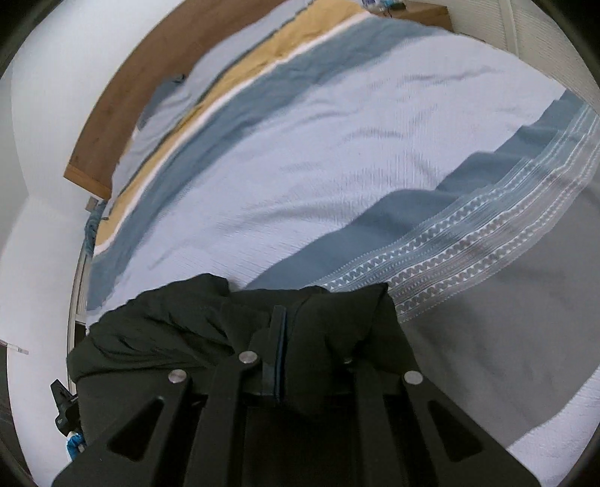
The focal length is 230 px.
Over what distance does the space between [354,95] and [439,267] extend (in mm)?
288

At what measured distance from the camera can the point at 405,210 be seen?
0.184m

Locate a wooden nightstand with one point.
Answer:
(420,11)

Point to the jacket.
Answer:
(186, 337)

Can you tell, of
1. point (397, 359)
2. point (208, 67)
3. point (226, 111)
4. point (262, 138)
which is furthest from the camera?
point (208, 67)

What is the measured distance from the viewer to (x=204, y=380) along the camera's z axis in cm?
7.2

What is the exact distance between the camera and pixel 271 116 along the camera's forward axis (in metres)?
0.379

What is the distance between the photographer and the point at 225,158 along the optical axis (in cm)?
40.9

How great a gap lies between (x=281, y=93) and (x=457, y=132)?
1.207ft

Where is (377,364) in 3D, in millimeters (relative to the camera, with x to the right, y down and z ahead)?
(35, 48, 86)

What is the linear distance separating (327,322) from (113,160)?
1.567 metres

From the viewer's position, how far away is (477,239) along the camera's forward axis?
5.59 inches

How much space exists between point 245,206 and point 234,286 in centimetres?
11.4

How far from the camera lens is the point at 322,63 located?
38.7 centimetres

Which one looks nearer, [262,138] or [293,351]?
[293,351]

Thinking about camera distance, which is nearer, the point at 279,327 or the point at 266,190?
the point at 279,327

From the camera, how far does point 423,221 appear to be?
0.173 meters

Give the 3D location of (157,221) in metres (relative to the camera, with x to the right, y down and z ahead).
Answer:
(-0.352, -0.078, 0.503)

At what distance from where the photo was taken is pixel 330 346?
96mm
